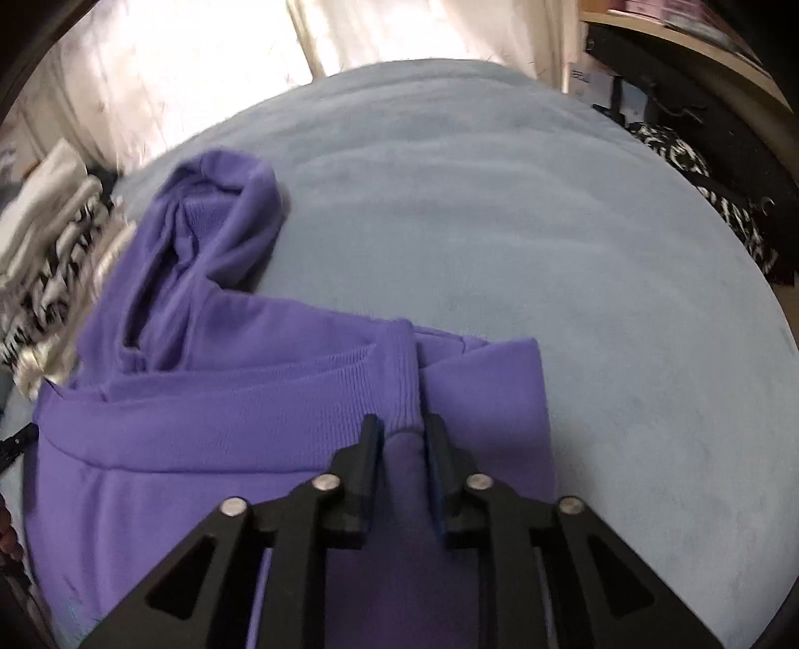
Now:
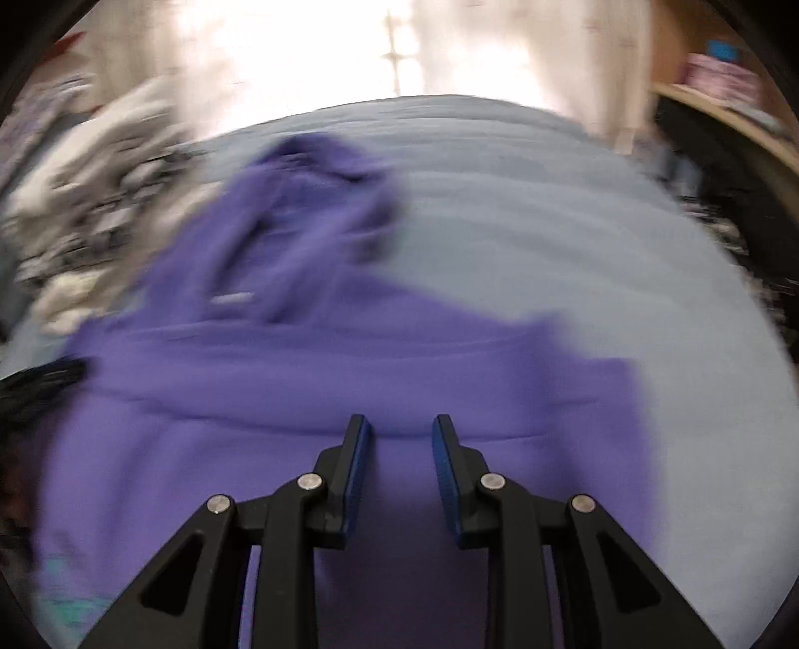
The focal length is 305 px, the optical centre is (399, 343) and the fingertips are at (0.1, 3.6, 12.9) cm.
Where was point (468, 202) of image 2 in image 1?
[354, 182]
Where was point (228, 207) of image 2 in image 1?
[138, 251]
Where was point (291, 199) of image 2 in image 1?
[183, 231]
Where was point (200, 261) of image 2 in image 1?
[121, 315]
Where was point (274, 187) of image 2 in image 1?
[173, 218]
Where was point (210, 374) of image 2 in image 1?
[131, 422]
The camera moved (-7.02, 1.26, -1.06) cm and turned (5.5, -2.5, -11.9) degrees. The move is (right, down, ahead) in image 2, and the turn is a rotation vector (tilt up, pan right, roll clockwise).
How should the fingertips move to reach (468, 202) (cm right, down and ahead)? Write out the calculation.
Same point in image 1: (354, 182)
Lens distortion: too large to triangulate
Depth ≈ 28.5 cm
Right of the camera ≈ 7.0 cm
Down from the camera ≈ -14.5 cm
From the fingertips = (right, down, depth) − fingertips = (7.0, -14.5, 28.5) − (0.1, 3.6, 12.9) = (6.9, -18.1, 15.6) cm
Would the fingertips close on that exact spot? no
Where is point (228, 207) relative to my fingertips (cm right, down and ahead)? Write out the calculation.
Same point in image 1: (138, 251)
Lens distortion: too large to triangulate
Depth ≈ 23.7 cm
Right of the camera ≈ -16.4 cm
Down from the camera ≈ -12.9 cm
From the fingertips = (right, down, depth) − fingertips = (-16.4, -12.9, 23.7) − (0.1, 3.6, 12.9) = (-16.5, -16.5, 10.8) cm
Would the fingertips close on that exact spot? no
